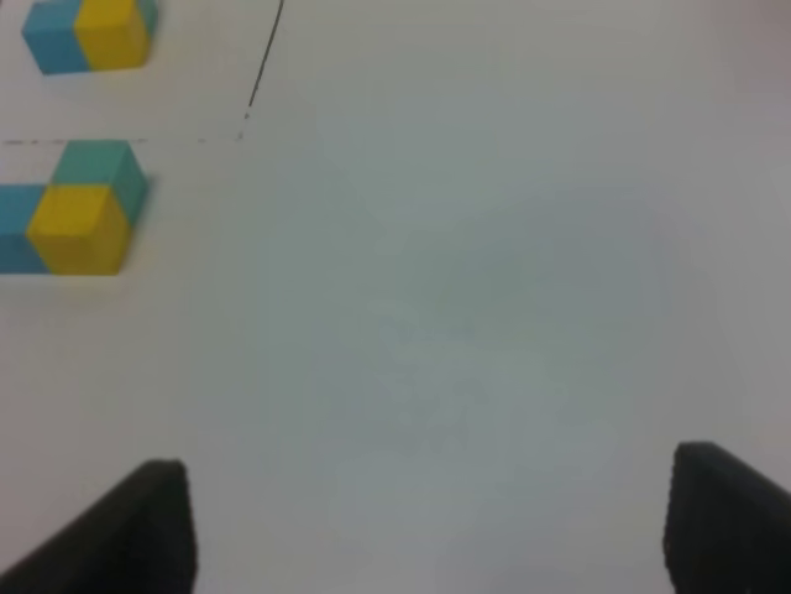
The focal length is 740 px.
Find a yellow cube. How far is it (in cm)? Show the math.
Location: (78, 229)
Edge pixels: (78, 186), (78, 274)
Size in pixels = 274 - 186 = 88 px
True size ≈ 5.2 cm
Distance from the camera = focal length · true size / size in pixels = 740 · 5.2 / 88 = 43.7 cm
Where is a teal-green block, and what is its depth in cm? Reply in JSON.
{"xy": [89, 161], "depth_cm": 45.9}
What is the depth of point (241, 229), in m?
0.467
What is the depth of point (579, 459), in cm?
36.0
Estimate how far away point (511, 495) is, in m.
0.352
